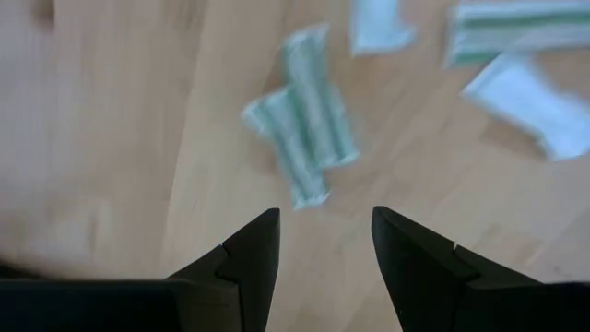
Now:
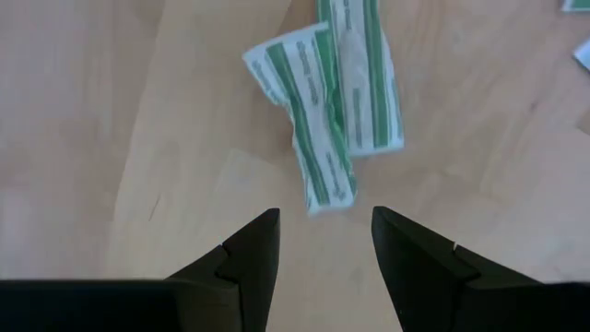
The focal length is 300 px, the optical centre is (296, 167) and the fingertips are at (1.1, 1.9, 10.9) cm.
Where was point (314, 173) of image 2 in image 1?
[297, 181]
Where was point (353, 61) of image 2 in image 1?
[313, 106]
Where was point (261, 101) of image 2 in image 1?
[255, 138]
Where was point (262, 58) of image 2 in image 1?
[254, 112]
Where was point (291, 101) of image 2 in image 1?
[275, 137]
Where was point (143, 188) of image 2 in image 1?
[186, 194]
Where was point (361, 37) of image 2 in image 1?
[315, 91]
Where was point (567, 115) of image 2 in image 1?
[470, 132]
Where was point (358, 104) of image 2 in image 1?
[320, 134]
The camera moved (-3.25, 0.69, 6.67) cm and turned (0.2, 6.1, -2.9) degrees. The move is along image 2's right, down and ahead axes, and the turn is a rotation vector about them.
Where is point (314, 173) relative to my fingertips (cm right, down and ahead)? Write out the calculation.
Match in image 1: (297, 181)
Lens distortion: small
With the camera's turn undone = (297, 181) rotated by (-0.2, -6.1, 2.9) degrees = (264, 181)
Disparity in x = 264 - 314 = -50 px
Pixels from centre = 264 - 296 = -32 px
Depth = (focal length · move right - pixels from centre · move ahead) / disparity = (300 · (-3.25) - (-32) · 6.67) / (-50) = (-975 - (-213.44)) / (-50) = -761.56 / (-50) = 15.2 cm
Right of the camera = (x - centre x) · depth / focal length = (314 - 296) · 15.2 / 300 = 0.9 cm
Down from the camera = (y - centre y) · depth / focal length = (173 - 167) · 15.2 / 300 = 0.3 cm
From the fingertips = (right, down, depth) - fingertips = (0.9, 0.3, 15.2) - (1.1, 1.9, 10.9) = (-0.2, -1.6, 4.3) cm
Would the fingertips close on that exact spot? no
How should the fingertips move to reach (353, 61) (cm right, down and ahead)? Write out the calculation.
Match in image 1: (313, 106)
Lens distortion: small
With the camera's turn undone = (313, 106) rotated by (-0.2, -6.1, 2.9) degrees = (284, 107)
Disparity in x = 284 - 353 = -69 px
Pixels from centre = 284 - 296 = -12 px
Depth = (focal length · move right - pixels from centre · move ahead) / disparity = (300 · (-3.25) - (-12) · 6.67) / (-69) = (-975 - (-80.04)) / (-69) = -894.96 / (-69) = 13.0 cm
Right of the camera = (x - centre x) · depth / focal length = (353 - 296) · 13.0 / 300 = 2.5 cm
Down from the camera = (y - centre y) · depth / focal length = (61 - 167) · 13.0 / 300 = -4.6 cm
From the fingertips = (right, down, depth) - fingertips = (2.5, -4.6, 13.0) - (1.1, 1.9, 10.9) = (1.4, -6.5, 2.1) cm
Would the fingertips close on that exact spot? no
